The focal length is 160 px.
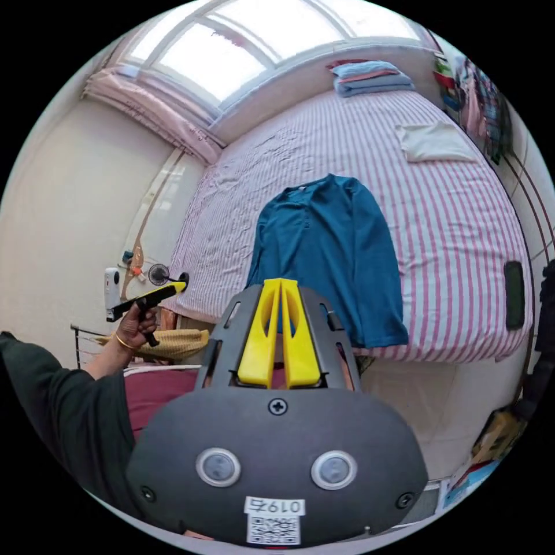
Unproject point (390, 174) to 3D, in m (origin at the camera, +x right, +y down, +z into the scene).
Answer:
(0.381, -0.367, 0.405)

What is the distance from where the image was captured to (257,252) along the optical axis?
26.23 inches

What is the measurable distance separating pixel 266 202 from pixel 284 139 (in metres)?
0.545

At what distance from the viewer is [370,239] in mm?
406

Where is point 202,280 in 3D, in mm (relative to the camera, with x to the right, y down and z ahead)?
(-491, -5, 955)

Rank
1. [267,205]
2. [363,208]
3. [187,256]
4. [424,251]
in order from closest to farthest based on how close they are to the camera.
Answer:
1. [424,251]
2. [363,208]
3. [267,205]
4. [187,256]

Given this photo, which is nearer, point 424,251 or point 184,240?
point 424,251

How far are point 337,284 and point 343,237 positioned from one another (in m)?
0.152

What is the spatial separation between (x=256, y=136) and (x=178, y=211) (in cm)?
107.3

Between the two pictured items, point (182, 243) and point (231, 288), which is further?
point (182, 243)

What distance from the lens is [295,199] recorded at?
63.4 centimetres

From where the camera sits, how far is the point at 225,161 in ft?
4.365

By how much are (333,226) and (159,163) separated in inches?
77.52

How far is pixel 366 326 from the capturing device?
0.364 meters

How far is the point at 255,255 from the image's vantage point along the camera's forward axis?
0.674 m

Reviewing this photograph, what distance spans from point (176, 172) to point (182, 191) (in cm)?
25.8

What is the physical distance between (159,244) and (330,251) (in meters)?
1.556

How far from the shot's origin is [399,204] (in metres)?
0.377

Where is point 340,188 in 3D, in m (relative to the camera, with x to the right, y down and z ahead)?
(0.216, -0.328, 0.492)

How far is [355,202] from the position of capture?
44.4cm

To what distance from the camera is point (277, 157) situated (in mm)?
813

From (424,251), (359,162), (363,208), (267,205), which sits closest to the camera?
(424,251)

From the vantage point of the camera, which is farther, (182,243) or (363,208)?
(182,243)
